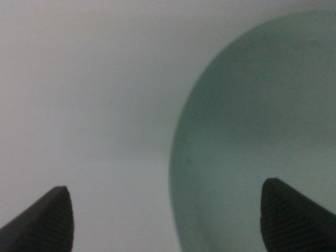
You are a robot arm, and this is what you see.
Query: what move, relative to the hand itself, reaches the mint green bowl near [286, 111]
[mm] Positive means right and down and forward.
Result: 66, -13, 67
